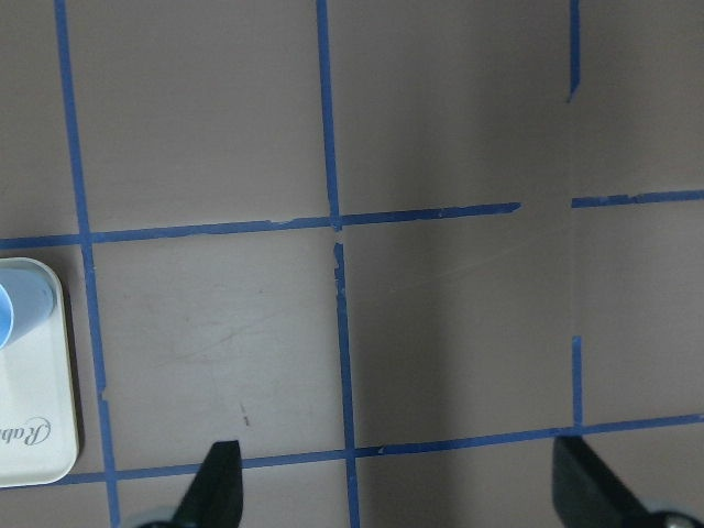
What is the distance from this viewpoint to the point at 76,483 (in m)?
0.511

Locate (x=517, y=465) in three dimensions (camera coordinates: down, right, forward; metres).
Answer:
(0.212, 0.172, 0.541)

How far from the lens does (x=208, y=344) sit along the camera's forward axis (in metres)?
0.506

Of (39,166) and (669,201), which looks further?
(669,201)

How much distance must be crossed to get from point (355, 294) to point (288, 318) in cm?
7.1

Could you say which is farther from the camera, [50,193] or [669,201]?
[669,201]

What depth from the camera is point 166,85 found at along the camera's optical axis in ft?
1.571

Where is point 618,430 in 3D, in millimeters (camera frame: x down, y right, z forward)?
(176, 282, 544)

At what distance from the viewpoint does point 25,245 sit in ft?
1.593

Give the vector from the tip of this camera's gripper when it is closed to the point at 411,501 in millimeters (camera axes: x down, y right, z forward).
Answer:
(190, 47, 376)

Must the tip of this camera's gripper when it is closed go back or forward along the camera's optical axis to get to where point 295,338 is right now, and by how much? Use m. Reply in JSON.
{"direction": "forward", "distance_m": 0.351}

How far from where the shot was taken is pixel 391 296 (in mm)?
513

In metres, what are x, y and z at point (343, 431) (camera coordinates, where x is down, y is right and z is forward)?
(0.170, -0.012, 0.524)

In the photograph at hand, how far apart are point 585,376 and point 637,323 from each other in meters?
0.077

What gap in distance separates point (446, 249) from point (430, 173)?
77 mm

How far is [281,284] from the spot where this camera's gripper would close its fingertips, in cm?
35.7

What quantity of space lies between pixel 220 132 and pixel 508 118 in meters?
0.280

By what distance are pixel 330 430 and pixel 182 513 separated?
1.404 feet

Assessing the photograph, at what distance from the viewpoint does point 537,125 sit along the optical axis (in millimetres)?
505

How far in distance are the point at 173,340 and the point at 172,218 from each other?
0.394 feet

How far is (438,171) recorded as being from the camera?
503mm

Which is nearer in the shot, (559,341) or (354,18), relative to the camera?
(354,18)

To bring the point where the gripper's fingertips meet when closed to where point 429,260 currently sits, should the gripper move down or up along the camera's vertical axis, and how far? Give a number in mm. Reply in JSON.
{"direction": "up", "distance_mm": 63}

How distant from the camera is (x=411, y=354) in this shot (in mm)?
520

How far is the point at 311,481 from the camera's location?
1.729 feet
